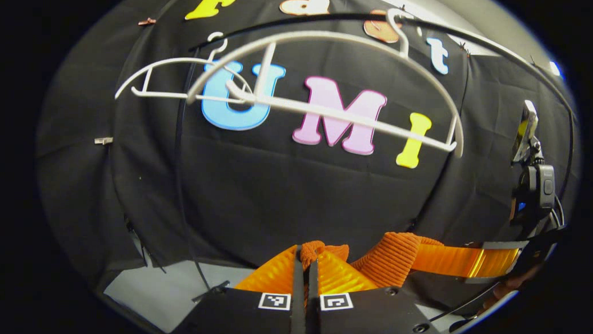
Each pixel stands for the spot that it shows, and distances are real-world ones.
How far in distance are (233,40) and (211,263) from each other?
1.452m

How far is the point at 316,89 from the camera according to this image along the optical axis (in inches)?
25.71

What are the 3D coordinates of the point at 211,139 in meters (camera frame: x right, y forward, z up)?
(-0.354, 0.689, 0.127)

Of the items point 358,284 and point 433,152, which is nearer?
point 358,284

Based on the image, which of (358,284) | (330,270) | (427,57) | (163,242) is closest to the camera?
(358,284)

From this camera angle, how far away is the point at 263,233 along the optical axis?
87.9cm

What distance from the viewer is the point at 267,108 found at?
2.199 feet

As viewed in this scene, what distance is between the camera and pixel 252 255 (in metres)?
0.956

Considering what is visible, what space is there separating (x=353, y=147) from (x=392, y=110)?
0.267m

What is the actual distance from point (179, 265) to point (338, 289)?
1.377m

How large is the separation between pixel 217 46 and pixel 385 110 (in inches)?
31.08

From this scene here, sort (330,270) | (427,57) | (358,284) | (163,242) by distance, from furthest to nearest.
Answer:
(163,242), (427,57), (330,270), (358,284)

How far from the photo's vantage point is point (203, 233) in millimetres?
858

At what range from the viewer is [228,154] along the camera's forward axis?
721 mm

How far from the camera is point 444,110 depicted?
69.3 centimetres

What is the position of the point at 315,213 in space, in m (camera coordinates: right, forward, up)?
(0.085, 0.823, -0.244)

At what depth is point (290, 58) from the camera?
608mm

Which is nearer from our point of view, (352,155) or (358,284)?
(358,284)

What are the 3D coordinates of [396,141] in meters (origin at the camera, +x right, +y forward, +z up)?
(0.451, 0.728, 0.129)

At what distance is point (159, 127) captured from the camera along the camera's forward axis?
2.069ft

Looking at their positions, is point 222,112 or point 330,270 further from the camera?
point 222,112

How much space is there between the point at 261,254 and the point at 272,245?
127mm

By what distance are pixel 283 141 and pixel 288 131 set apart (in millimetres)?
51
